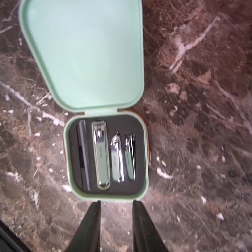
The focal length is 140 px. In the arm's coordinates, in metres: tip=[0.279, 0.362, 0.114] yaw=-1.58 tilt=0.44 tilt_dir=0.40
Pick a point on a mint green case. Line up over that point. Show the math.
Mint green case: pixel (141, 192)
Where the gripper would land: (128, 167)
Gap right in the image: about 0.017 m
Gap up in the image: about -0.027 m
Image right, in the arm's axes = (cos(yaw), sin(yaw)) = (cos(-1.58), sin(-1.58)) = (-0.009, -1.000)
Image up, in the arm's axes = (-sin(yaw), cos(yaw)) = (1.000, -0.009)
Move = gap right * image right + gap up * image up = 0.017 * (-0.009, -1.000) + (-0.027) * (1.000, -0.009) = (-0.027, -0.017) m
Target = tip + move = (0.279, 0.362) + (-0.027, -0.017) = (0.252, 0.345) m
Distance to move = sqrt((-0.027)^2 + (-0.017)^2) = 0.032 m
Lined up to begin with (within 0.02 m)? 0.032 >= 0.02, so no
